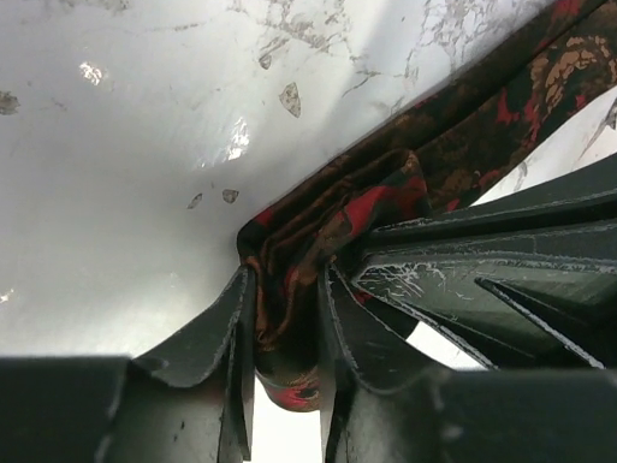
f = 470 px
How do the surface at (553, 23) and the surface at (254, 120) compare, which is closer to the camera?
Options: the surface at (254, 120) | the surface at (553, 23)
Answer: the surface at (254, 120)
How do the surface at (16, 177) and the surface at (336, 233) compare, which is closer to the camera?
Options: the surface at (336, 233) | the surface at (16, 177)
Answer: the surface at (16, 177)
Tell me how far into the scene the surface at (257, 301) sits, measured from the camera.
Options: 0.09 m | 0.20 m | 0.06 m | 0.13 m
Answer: 0.13 m
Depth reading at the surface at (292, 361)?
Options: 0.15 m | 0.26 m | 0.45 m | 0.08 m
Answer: 0.15 m
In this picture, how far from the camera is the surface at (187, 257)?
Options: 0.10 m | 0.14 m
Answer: 0.14 m
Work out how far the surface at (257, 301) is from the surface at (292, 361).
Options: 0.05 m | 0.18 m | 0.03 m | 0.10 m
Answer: 0.03 m
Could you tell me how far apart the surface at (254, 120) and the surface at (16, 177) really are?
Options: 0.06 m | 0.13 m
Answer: 0.06 m
